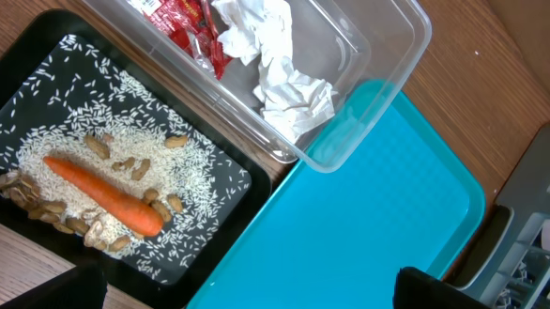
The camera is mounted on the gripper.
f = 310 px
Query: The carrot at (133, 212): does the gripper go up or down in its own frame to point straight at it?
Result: down
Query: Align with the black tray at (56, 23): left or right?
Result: left
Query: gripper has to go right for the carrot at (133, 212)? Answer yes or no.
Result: no
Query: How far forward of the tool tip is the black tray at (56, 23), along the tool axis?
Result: 242 millimeters
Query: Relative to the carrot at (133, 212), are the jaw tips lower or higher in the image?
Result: lower
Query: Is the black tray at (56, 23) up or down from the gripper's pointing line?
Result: up
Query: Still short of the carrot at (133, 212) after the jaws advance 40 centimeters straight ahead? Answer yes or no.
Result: no
